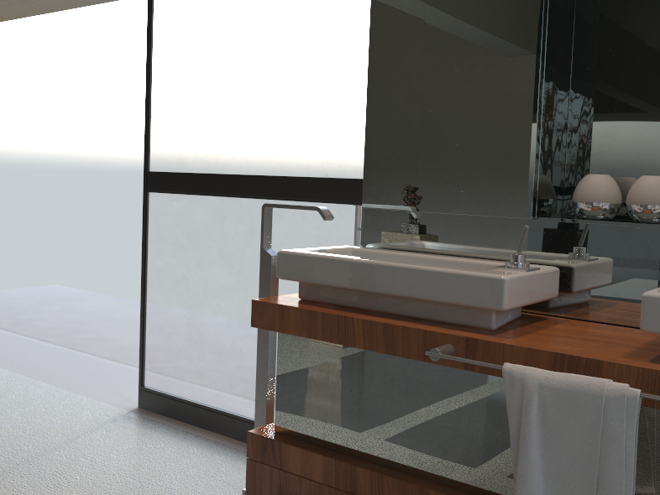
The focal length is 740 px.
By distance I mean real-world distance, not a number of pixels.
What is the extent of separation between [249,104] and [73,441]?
324 centimetres

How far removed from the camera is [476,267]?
215 cm

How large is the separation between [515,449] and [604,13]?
136 centimetres

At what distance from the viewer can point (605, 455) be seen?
1.50 meters

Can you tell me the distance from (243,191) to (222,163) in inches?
108

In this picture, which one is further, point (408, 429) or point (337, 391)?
point (337, 391)

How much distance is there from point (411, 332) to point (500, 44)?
0.92 m

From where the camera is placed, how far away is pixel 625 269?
2.00 m

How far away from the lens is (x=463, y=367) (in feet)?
5.89

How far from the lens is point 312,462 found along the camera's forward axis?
2.11 metres

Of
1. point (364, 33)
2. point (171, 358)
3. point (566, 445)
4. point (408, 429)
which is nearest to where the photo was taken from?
point (566, 445)

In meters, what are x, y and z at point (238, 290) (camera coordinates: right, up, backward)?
(-0.68, -0.32, -5.52)

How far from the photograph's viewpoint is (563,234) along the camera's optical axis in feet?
6.89

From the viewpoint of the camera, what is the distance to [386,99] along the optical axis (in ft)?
8.05

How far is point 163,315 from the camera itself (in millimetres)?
9901

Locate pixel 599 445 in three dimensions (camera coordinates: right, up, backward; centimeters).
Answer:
(55, -40, -150)

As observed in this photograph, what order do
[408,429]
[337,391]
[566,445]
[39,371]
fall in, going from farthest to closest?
[39,371], [337,391], [408,429], [566,445]

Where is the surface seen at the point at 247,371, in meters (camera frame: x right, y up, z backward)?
(-0.92, -1.38, -8.37)

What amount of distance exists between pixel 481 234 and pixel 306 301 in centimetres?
57

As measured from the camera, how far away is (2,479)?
2.61 metres

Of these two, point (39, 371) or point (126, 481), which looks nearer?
point (126, 481)

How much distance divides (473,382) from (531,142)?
2.42 feet

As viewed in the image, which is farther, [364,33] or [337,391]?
[364,33]
